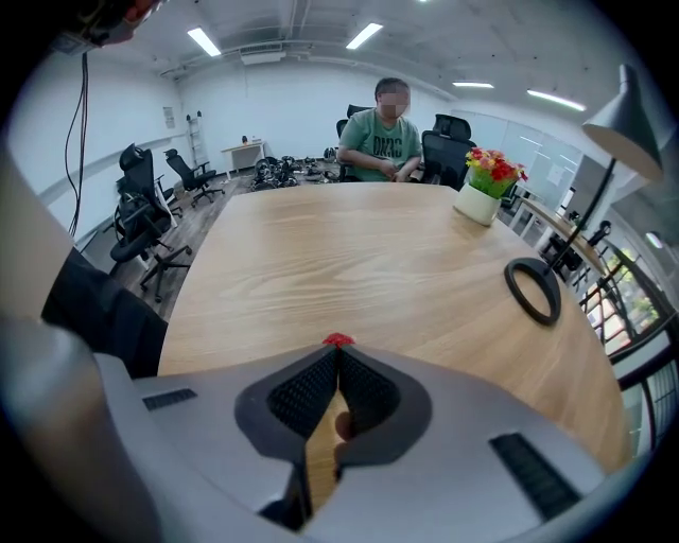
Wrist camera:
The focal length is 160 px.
- point x=477, y=357 camera depth (centimetres): 12.7
- point x=473, y=291/point x=306, y=125 closer to camera: point x=473, y=291
- point x=226, y=285 depth from viewpoint (centimetres): 18.4
- depth separation point x=338, y=288 to point x=299, y=140 (centimetres): 327.1
- point x=202, y=326 distance from viewpoint (centimetres): 14.3
- direct distance point x=338, y=288–point x=299, y=140 (centimetres): 478.4
